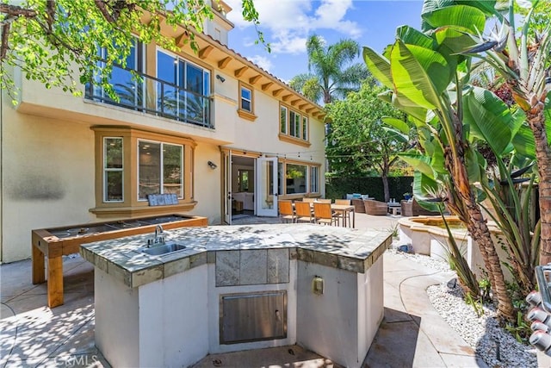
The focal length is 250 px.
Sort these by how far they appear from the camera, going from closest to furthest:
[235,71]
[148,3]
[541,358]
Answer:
1. [541,358]
2. [148,3]
3. [235,71]

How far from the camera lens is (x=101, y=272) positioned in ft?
9.36

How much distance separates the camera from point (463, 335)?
3277 millimetres

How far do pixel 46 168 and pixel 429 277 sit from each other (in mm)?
9712

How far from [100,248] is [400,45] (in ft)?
13.3

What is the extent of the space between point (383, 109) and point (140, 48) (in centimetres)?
1464

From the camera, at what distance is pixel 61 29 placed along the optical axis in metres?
4.77

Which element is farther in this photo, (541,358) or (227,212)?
(227,212)

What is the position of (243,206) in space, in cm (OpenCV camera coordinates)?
(-191, 132, 1472)

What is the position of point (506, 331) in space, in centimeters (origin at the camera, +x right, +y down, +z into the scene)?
(305, 194, 328)

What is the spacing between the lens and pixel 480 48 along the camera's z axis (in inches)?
94.1

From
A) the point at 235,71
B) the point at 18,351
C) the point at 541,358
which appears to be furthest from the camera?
the point at 235,71

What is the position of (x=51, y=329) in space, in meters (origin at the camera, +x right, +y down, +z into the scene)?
(-3.06, 1.99, 3.39)

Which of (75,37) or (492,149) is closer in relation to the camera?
(492,149)

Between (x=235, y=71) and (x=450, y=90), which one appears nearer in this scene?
(x=450, y=90)

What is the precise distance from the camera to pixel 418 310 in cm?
393

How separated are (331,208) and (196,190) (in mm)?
5273

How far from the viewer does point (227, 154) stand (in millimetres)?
11023

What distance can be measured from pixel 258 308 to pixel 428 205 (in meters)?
3.50

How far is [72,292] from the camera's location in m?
4.51

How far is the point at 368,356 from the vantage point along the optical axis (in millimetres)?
2865

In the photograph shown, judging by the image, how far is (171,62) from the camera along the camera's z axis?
8.65 meters

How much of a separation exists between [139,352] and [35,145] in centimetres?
688
